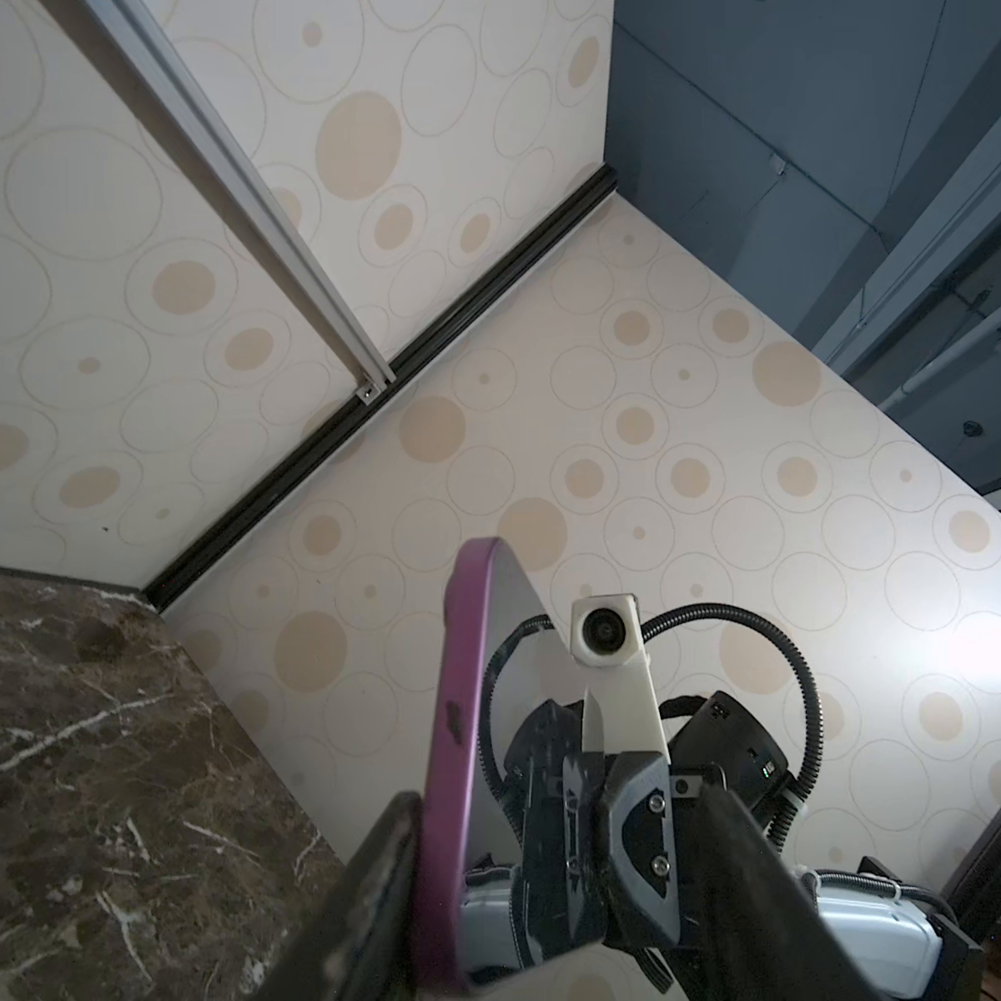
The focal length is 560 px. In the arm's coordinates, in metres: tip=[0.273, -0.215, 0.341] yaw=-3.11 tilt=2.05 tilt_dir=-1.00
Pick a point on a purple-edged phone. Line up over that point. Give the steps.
Purple-edged phone: pixel (507, 902)
Spot straight below the gripper: below the picture
Error right in the picture ≈ 0.001 m
Error up in the picture ≈ -0.004 m
Picture right, in the arm's axes = (cos(yaw), sin(yaw)) = (cos(-3.11), sin(-3.11)) = (-1.000, -0.032)
Picture up, in the arm's axes = (-sin(yaw), cos(yaw)) = (0.032, -1.000)
Move = error right * picture right + error up * picture up = 0.001 * (-1.000, -0.032) + (-0.004) * (0.032, -1.000) = (-0.001, 0.004) m
New position = tip + move = (0.273, -0.215) + (-0.001, 0.004) = (0.272, -0.211) m
Distance to move = sqrt((-0.001)^2 + 0.004^2) = 0.004 m
Lined up before the move (within 0.02 m)? 0.004 < 0.02, so yes
